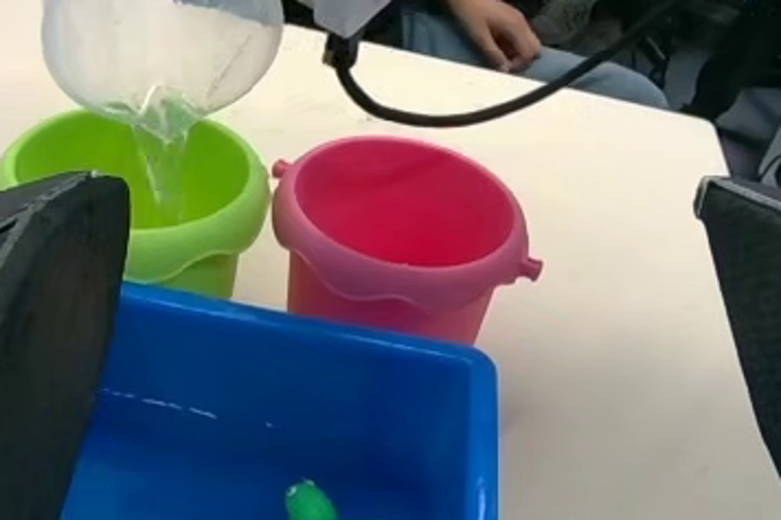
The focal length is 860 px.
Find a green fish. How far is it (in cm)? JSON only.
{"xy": [312, 516], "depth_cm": 30.0}
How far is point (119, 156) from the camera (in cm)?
40.0
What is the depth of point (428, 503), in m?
0.32
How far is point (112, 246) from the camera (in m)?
0.10
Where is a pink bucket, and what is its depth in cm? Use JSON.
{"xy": [400, 231], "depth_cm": 41.3}
